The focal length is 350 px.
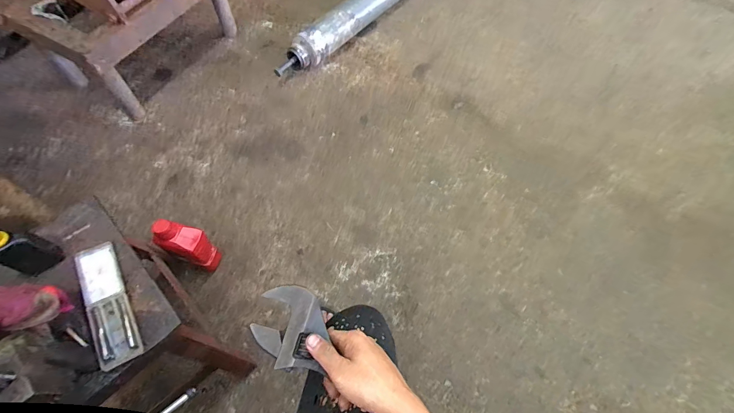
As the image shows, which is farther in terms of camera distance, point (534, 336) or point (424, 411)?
point (534, 336)

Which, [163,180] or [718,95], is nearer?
[163,180]

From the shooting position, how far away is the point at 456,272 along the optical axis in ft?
3.386

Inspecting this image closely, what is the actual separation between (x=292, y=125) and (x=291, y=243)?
462 mm

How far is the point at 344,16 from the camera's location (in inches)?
55.21

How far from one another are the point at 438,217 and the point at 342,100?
606mm

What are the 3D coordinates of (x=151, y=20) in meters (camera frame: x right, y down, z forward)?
(-0.697, -0.602, 1.126)

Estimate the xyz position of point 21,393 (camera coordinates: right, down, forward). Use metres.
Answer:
(-0.379, 0.206, 0.383)

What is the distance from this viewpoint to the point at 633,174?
3.919 feet

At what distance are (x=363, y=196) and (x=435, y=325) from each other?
452mm

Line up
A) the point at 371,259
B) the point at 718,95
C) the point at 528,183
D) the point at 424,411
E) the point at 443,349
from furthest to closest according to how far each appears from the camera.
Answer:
the point at 718,95
the point at 528,183
the point at 371,259
the point at 443,349
the point at 424,411

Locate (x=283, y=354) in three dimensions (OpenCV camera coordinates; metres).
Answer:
(-0.100, 0.177, 0.417)

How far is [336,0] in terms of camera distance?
5.580ft

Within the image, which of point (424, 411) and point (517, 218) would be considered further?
point (517, 218)

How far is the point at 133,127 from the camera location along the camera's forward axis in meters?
1.182

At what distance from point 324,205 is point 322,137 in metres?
0.278

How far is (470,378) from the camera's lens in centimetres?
89.1

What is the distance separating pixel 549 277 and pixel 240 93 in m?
1.248

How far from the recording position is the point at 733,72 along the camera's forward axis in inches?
57.54

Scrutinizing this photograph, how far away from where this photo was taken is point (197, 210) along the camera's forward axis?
107.8 cm

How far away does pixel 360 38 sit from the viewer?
5.026ft

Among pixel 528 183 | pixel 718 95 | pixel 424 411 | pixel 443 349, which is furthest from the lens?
pixel 718 95

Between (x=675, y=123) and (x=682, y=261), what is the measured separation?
0.579m
